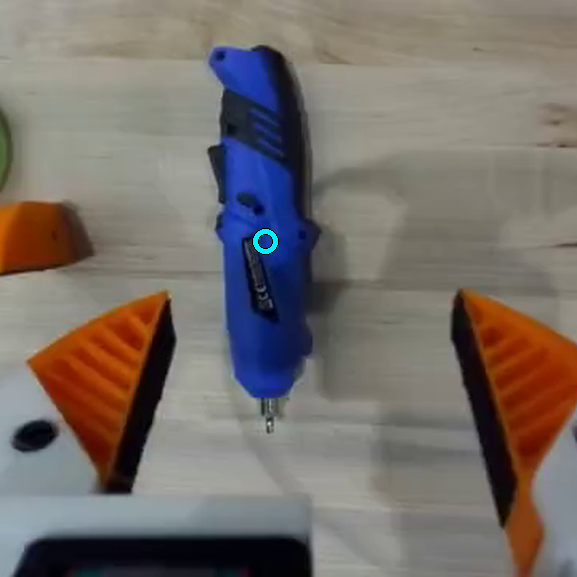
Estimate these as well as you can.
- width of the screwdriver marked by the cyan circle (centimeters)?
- 6.0 cm
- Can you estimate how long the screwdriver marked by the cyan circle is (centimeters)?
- 20.2 cm
